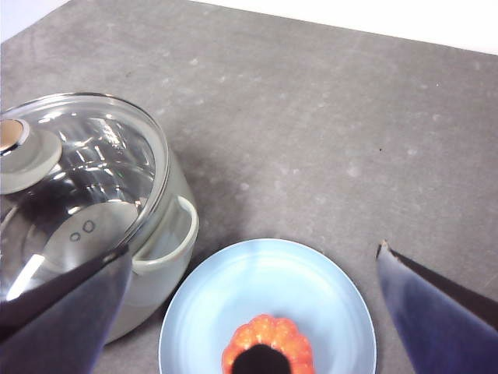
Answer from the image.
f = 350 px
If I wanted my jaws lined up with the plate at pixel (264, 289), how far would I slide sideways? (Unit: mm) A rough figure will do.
Right: 11 mm.

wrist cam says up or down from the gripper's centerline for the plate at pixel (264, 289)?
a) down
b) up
a

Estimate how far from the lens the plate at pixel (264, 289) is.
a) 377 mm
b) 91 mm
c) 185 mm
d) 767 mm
a

